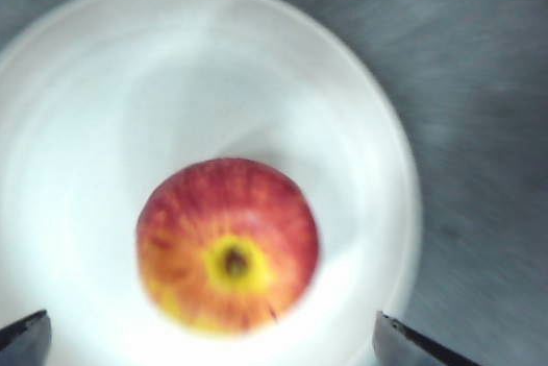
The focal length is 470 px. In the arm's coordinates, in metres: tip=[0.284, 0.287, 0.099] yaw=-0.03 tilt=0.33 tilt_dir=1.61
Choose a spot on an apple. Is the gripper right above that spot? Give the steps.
Apple: at (227, 239)
Going straight down, the gripper lands at: (223, 305)
Error right in the picture ≈ 0.000 m
Error up in the picture ≈ 0.023 m
Picture right, in the arm's axes = (cos(yaw), sin(yaw)) = (cos(-0.03), sin(-0.03)) = (1.000, -0.030)
Picture up, in the arm's axes = (-sin(yaw), cos(yaw)) = (0.030, 1.000)
Move = error right × picture right + error up × picture up = 0.000 × (1.000, -0.030) + 0.023 × (0.030, 1.000) = (0.001, 0.023) m
New position = tip + move = (0.284, 0.287) + (0.001, 0.023) = (0.285, 0.310) m
Distance to move = √(0.001² + 0.023²) = 0.023 m
Lined up (within 0.02 m)? 0.023 ≥ 0.02, so no
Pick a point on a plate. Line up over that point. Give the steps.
Plate: at (139, 82)
Going straight down, the gripper lands at: (223, 305)
Error right in the picture ≈ -0.040 m
Error up in the picture ≈ 0.089 m
Picture right, in the arm's axes = (cos(yaw), sin(yaw)) = (cos(-0.03), sin(-0.03)) = (1.000, -0.030)
Picture up, in the arm's axes = (-sin(yaw), cos(yaw)) = (0.030, 1.000)
Move = error right × picture right + error up × picture up = -0.040 × (1.000, -0.030) + 0.089 × (0.030, 1.000) = (-0.037, 0.090) m
New position = tip + move = (0.284, 0.287) + (-0.037, 0.090) = (0.247, 0.377) m
Distance to move = √((-0.037)² + 0.090²) = 0.097 m
Lined up already (within 0.02 m)? 0.097 ≥ 0.02, so no
